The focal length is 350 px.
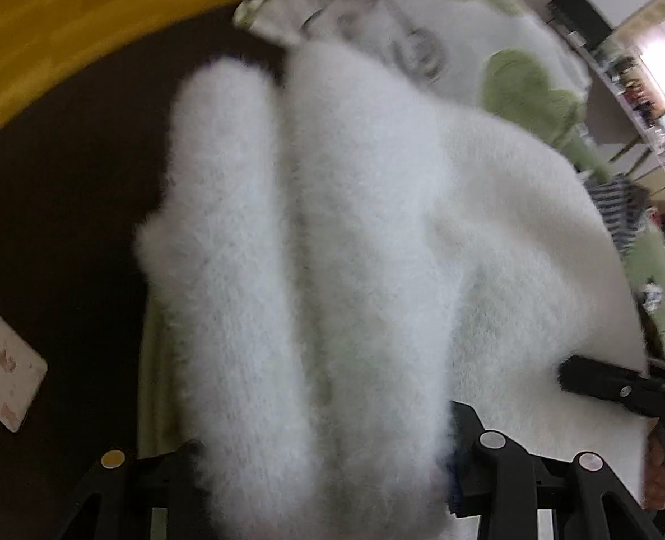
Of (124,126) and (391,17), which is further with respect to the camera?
(391,17)

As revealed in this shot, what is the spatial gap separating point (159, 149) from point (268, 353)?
354mm

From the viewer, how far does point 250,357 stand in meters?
0.07

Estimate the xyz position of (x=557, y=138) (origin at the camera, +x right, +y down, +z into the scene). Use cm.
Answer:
(43.6, -26.6, 53.4)

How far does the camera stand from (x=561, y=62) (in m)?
0.46

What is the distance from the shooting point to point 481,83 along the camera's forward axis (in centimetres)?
48.4

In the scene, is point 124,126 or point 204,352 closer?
point 204,352

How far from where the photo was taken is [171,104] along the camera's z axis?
355 millimetres

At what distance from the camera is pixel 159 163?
0.33 m

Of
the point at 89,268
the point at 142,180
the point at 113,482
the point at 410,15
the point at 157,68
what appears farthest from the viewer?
the point at 410,15

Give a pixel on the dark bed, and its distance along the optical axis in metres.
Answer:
(66, 210), 0.264 metres

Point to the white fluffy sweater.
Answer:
(347, 255)

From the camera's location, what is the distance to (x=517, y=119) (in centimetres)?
51.0

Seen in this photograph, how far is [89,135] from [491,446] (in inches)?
17.19

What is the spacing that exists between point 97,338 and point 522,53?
0.73 m

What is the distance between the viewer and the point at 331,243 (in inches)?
3.21

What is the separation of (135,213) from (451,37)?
540 millimetres

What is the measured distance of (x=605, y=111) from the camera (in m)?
1.37

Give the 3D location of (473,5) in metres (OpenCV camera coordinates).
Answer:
(0.239, -0.473, 0.434)
